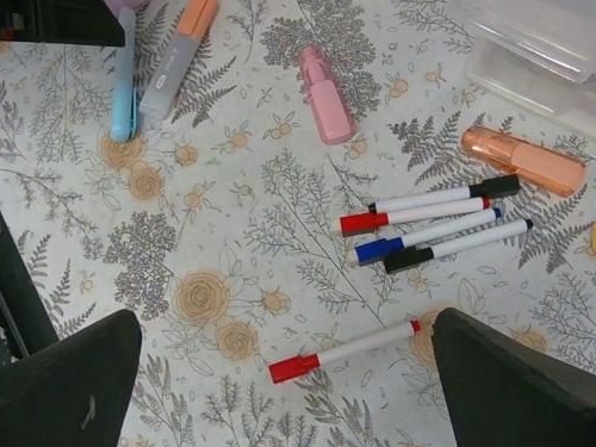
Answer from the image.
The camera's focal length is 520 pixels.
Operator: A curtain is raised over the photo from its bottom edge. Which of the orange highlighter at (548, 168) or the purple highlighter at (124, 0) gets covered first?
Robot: the orange highlighter
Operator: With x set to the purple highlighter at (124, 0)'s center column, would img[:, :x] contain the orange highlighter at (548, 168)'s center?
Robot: no
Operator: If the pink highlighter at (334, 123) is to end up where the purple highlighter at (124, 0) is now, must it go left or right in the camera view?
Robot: left
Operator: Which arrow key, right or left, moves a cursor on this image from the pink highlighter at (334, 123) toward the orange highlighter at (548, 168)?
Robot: right
